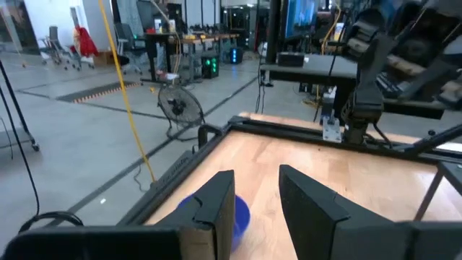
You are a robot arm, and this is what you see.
- Camera-to-blue bowl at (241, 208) range? Use inches.
= 15.5
- As the gripper's camera sees it, which way, up or down, to aim at the blue bowl?
= down
